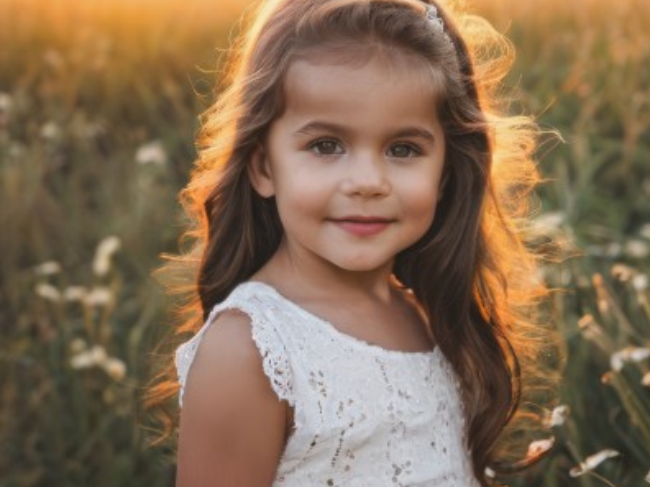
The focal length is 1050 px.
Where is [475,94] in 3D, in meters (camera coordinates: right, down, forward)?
(0.30, -0.29, 2.05)

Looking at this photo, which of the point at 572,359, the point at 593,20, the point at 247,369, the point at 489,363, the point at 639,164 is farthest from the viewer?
the point at 593,20

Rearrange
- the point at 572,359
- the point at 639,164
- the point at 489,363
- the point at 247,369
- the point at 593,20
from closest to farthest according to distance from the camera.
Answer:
the point at 247,369, the point at 489,363, the point at 572,359, the point at 639,164, the point at 593,20

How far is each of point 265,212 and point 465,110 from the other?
45 centimetres

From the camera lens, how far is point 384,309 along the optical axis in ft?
6.77

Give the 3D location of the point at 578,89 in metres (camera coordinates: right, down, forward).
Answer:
(1.16, -0.71, 4.74)

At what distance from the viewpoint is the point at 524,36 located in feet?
17.8

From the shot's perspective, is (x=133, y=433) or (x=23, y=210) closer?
(x=133, y=433)

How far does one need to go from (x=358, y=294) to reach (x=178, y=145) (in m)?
3.16

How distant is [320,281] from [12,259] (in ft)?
8.49

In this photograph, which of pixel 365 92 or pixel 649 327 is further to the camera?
pixel 649 327

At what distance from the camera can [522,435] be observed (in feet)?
9.45

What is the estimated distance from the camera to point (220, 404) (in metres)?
1.75

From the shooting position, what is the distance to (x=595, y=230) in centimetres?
368

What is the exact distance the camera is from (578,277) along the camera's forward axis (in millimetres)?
3214

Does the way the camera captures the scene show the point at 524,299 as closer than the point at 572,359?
Yes

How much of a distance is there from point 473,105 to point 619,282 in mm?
1658

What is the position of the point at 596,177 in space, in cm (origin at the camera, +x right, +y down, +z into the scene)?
(114, -28, 436)

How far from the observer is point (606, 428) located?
8.98 ft

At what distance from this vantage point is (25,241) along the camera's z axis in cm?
436

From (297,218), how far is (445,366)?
0.47 metres

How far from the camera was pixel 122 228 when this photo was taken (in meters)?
4.19

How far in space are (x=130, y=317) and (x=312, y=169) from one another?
213 cm
